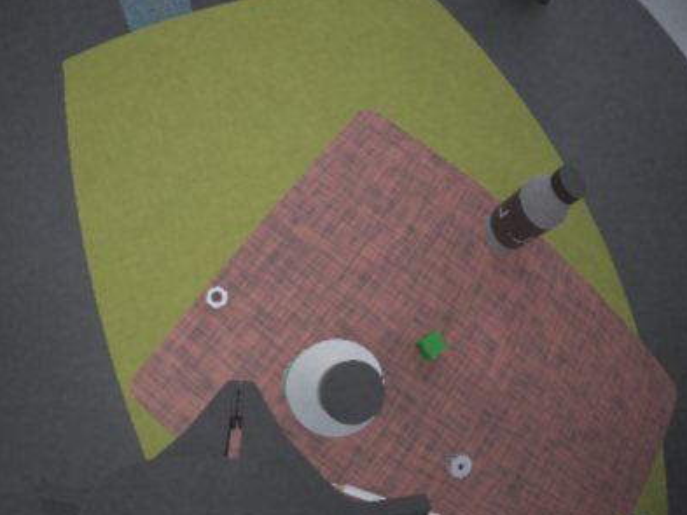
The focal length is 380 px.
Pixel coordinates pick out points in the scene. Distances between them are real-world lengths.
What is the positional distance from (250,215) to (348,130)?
13.9 centimetres

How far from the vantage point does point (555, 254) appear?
15.10 inches

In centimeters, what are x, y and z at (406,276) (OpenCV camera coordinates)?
(5.8, 1.7, 34.2)

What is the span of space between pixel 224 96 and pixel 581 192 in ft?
1.170

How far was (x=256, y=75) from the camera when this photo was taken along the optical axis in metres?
0.385

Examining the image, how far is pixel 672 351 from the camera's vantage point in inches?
48.42

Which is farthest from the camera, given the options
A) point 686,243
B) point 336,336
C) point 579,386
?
point 686,243

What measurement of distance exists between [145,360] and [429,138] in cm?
35.9

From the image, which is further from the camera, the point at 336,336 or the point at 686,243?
the point at 686,243

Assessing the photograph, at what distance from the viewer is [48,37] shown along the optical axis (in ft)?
3.804

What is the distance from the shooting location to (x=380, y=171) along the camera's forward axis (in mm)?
370

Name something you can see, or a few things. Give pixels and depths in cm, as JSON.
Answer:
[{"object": "cube", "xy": [430, 344], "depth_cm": 30.9}, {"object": "pencil", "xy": [371, 496], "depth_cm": 27.3}, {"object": "bottle", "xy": [338, 390], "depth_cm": 16.1}, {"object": "gear", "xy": [455, 463], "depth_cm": 27.9}, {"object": "nut", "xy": [212, 294], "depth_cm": 30.0}]

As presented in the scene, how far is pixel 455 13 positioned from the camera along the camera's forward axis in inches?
61.24

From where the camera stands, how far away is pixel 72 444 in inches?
30.06

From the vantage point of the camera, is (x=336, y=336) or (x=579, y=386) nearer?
(x=336, y=336)

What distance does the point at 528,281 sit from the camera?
0.366 meters

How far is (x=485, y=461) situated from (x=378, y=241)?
0.762 ft

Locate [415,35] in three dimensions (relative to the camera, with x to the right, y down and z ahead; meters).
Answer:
(0.109, -0.300, 0.452)
